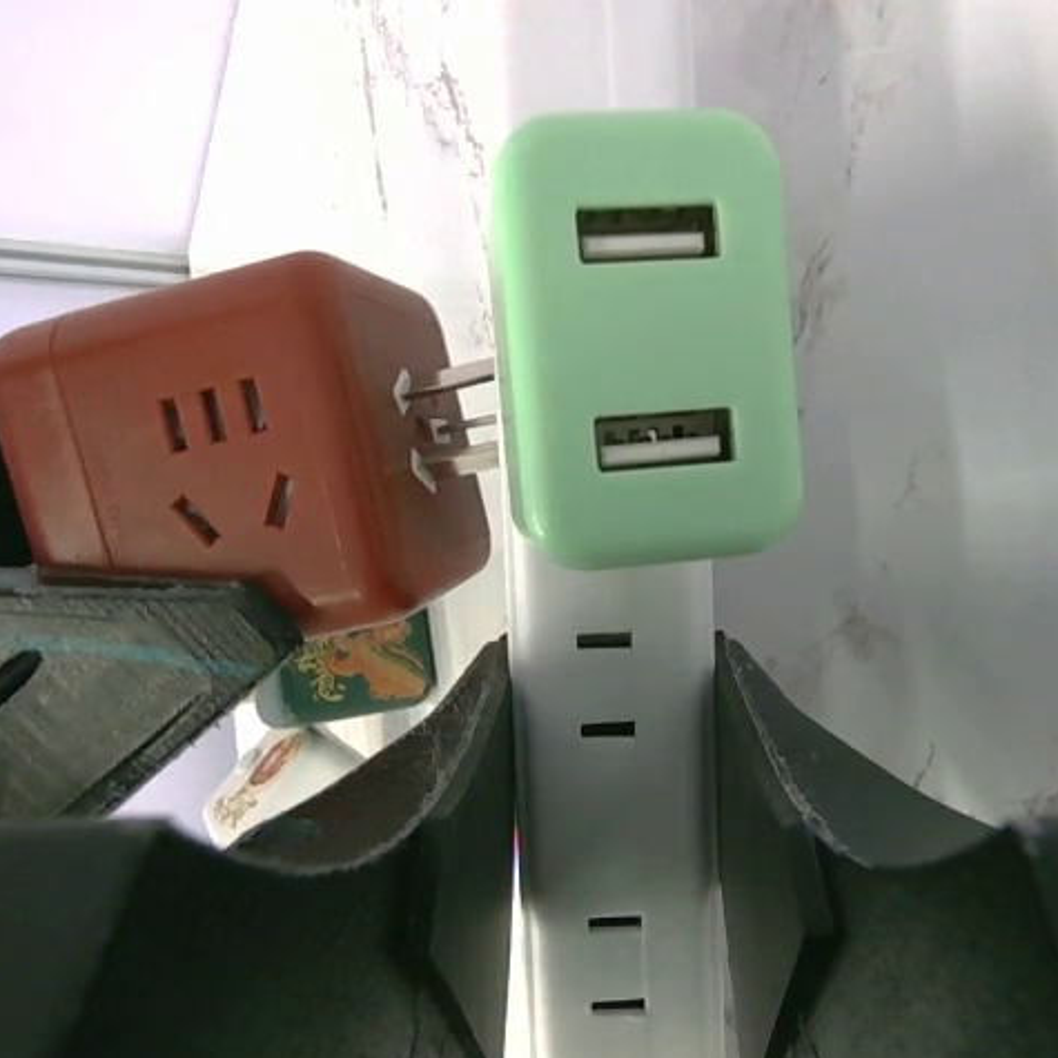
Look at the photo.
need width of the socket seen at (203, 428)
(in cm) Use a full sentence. The socket seen at (203, 428) is approximately 4.7 cm in width.
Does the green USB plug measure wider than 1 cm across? Yes.
